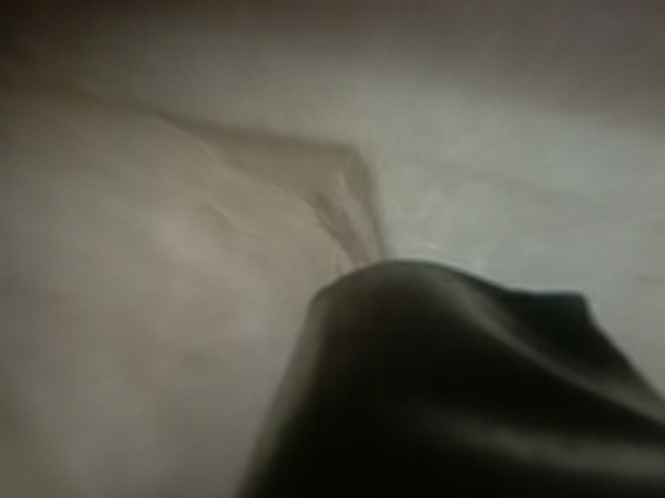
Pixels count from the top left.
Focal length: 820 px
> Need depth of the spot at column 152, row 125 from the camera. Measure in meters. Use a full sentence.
Along the camera's viewing axis, the spot at column 152, row 125 is 0.132 m out.
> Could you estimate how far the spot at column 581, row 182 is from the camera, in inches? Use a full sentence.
The spot at column 581, row 182 appears at a camera distance of 5.0 in.
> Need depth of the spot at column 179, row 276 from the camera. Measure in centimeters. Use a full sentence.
From where the picture was taken, the spot at column 179, row 276 is about 13.2 cm away.
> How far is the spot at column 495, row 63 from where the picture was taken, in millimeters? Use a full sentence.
The estimated depth of the spot at column 495, row 63 from the camera is 125 mm.
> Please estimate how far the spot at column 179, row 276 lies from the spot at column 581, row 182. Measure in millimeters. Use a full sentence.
In the real scene, the spot at column 179, row 276 and the spot at column 581, row 182 are separated by 65 mm, point to point.
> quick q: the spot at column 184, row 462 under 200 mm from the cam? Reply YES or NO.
YES
